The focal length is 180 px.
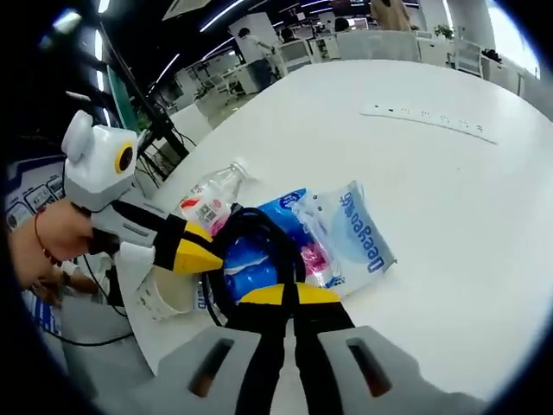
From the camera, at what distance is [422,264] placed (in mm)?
124

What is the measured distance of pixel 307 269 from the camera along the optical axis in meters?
0.147

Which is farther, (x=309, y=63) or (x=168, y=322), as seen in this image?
(x=309, y=63)

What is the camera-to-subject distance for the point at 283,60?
214.6 cm

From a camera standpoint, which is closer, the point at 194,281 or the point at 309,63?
the point at 194,281

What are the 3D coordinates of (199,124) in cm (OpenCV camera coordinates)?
(-94.5, -83.1, 168.7)

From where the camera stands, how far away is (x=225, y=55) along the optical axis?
3.585 m

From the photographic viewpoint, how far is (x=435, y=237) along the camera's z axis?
0.433 feet

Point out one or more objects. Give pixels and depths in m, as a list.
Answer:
- paper cup (168,294): 0.145 m
- white power strip (428,119): 0.229 m

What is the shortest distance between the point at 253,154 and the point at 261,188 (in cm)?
10.2

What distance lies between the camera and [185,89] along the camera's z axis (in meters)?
3.850

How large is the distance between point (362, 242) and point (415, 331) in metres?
0.099

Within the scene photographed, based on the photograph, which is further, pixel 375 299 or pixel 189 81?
pixel 189 81

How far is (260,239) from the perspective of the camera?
0.169 meters

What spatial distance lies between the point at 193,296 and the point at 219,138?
412mm

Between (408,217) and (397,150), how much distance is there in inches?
4.37

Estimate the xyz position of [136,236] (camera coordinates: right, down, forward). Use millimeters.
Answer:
(-119, 28, 106)

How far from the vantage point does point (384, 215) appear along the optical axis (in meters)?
0.170
